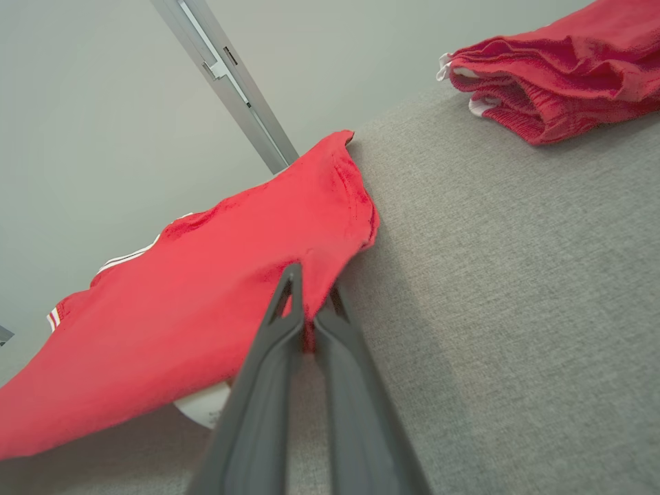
sensor-to-metal rail seen at column 228, row 76 distance: 573 millimeters
depth reading for pixel column 313, row 397: 169 millimeters
estimated depth of pixel column 165, row 176: 659 millimeters
depth offset pixel column 554, row 111 relative to pixel column 519, row 362: 47 millimeters
point-to-point distance the metal rail seen at column 228, row 76–pixel column 481, row 289: 570 millimeters
pixel column 582, row 455 z distance from camera: 120 millimeters
line length pixel column 557, row 324 to pixel column 519, row 362: 23 millimeters
depth order pixel column 557, row 324 vs pixel column 481, row 289 - farther: pixel column 481, row 289
